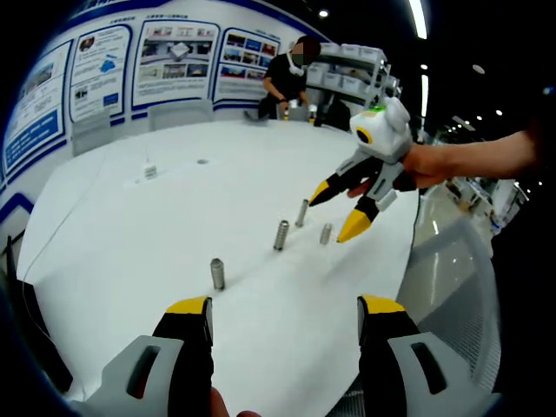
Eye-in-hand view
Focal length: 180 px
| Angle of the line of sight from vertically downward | 55° |
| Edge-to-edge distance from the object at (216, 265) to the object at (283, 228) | 4.1 inches |
